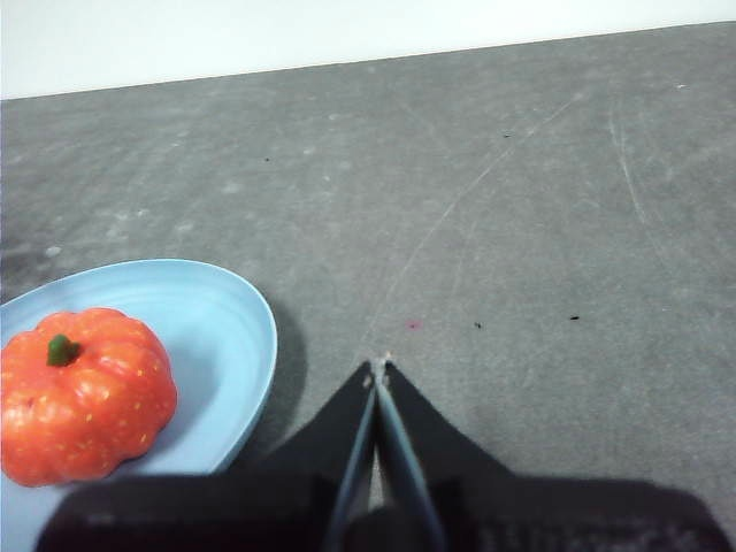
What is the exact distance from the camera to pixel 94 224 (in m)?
0.427

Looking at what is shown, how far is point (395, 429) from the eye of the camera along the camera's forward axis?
9.5 cm

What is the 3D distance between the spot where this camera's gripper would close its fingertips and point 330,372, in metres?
0.147

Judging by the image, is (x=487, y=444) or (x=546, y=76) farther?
(x=546, y=76)

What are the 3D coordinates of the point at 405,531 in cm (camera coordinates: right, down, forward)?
(0.5, 4.5, 9.0)

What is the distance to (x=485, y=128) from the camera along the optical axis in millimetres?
493

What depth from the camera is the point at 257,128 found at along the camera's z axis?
1.820ft

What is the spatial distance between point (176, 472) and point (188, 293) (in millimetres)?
121

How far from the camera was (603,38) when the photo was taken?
664 mm

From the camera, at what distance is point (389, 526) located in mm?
102

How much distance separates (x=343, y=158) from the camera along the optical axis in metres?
0.475

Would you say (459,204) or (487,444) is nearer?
(487,444)

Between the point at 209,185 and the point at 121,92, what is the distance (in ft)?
1.199

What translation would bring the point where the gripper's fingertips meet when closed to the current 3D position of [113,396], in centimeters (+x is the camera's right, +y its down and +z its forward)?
(-10.9, 2.4, 8.2)

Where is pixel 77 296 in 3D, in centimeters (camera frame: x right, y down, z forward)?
(-18.7, 1.4, 32.6)

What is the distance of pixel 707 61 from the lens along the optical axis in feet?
1.827

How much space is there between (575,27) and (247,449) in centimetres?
66.7

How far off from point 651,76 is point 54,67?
75.9cm

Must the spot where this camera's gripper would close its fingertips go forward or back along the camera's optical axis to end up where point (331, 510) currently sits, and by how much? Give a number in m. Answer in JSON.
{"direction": "back", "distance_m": 0.064}

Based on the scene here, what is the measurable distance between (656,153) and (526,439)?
0.294 metres

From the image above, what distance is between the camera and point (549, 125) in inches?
18.85

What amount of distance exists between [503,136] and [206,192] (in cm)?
27.0

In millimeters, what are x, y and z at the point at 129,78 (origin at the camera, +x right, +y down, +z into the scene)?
(-347, -274, 730)

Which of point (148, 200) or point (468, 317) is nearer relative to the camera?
point (468, 317)

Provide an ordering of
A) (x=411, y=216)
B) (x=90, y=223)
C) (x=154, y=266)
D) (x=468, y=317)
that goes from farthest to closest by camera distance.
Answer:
(x=90, y=223)
(x=411, y=216)
(x=154, y=266)
(x=468, y=317)

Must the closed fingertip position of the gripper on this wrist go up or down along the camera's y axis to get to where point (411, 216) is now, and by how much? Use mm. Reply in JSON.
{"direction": "up", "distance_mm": 69}

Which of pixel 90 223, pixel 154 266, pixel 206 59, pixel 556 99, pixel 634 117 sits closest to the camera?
pixel 154 266
